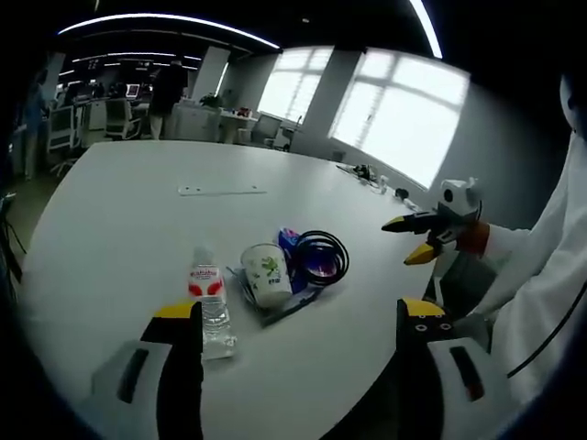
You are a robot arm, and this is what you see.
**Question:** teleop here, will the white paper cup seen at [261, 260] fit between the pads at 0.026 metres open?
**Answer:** nope

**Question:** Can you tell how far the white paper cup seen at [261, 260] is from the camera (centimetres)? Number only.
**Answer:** 26.5

